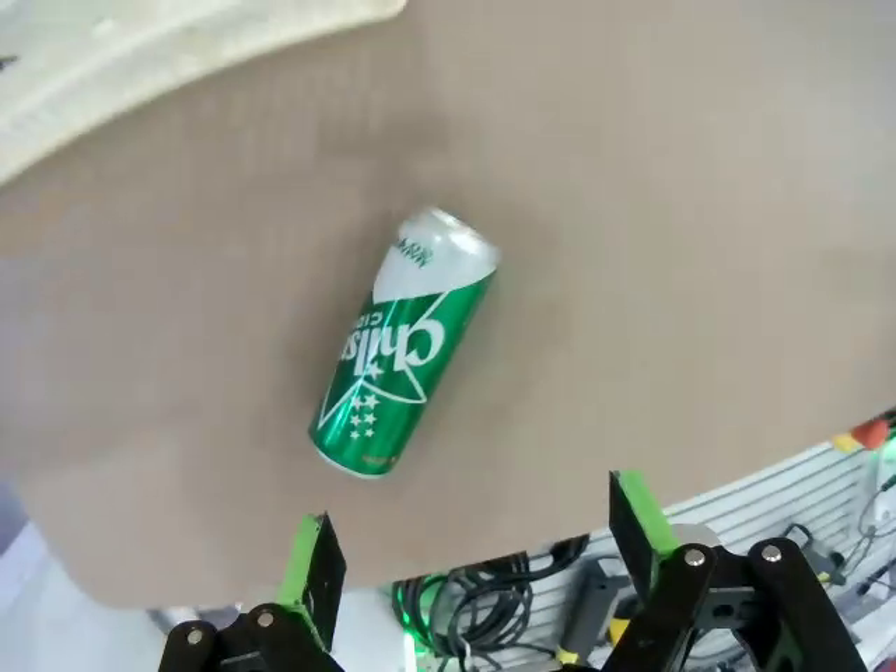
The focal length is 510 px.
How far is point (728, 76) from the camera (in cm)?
25.1
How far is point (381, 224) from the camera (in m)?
0.267
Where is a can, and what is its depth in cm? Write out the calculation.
Location: (403, 361)
Edges: (356, 322), (445, 367)
Apparent span = √((445 - 356)² + (367 - 322)²) = 100 px
Real span ≈ 4.9 cm
Depth = focal length × real span / apparent span = 510 × 4.9 / 100 = 25.0 cm
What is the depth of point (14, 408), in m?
0.276
